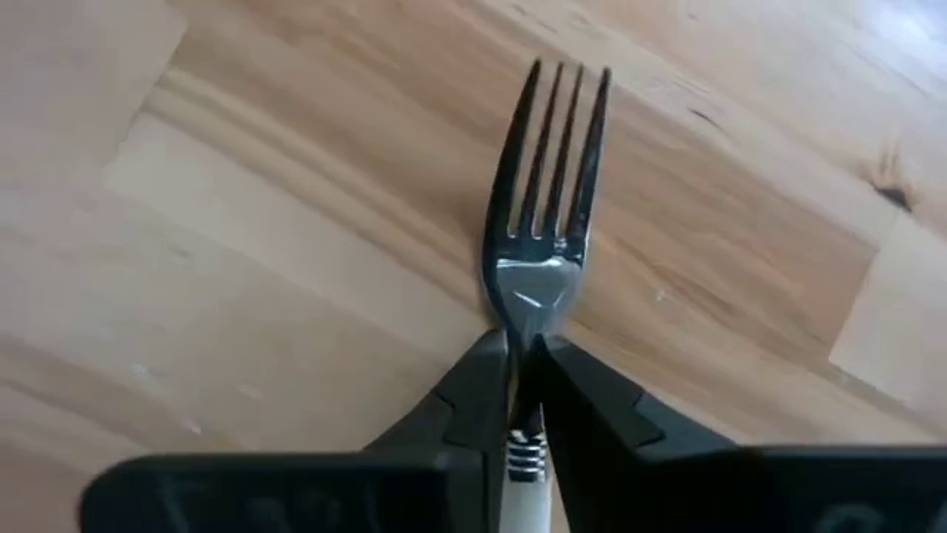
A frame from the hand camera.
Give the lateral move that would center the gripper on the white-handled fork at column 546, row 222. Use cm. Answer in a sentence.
Laterally, the white-handled fork at column 546, row 222 lies away from the gripper tips by 0.3 cm right.
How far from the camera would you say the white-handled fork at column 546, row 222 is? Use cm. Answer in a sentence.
Measured from the camera, the white-handled fork at column 546, row 222 is 10.1 cm away.
